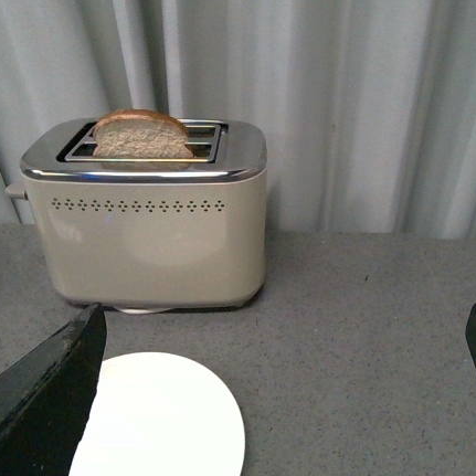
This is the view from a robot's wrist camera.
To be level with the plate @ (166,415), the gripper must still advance 6.9 inches.
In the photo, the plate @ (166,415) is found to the left of the gripper.
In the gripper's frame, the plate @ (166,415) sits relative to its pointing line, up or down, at 11.1 inches down.
